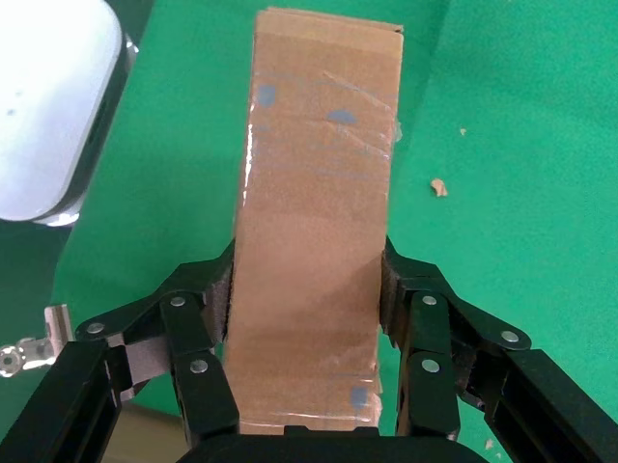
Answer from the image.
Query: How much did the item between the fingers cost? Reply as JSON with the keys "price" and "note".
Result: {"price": null, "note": "The photo doesn't show what it cost, so I can't tell."}
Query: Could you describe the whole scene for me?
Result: A black two-fingered gripper is closed around a long brown cardboard box with clear tape on it. Below is a bright green surface with a few small scraps on it. A rounded white and silver object sits at the upper left, and a shiny metal fitting is at the lower left.
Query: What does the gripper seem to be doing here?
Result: Gripping a cardboard box
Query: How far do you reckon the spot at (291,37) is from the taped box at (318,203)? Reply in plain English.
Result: The vector from the spot at (291,37) to the taped box at (318,203) has a length of 2 inches.
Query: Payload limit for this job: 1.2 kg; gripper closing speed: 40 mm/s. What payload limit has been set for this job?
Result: The payload limit is set to 1.2 kg.
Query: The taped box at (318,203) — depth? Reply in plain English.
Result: The camera is separated from the taped box at (318,203) by 6 inches.
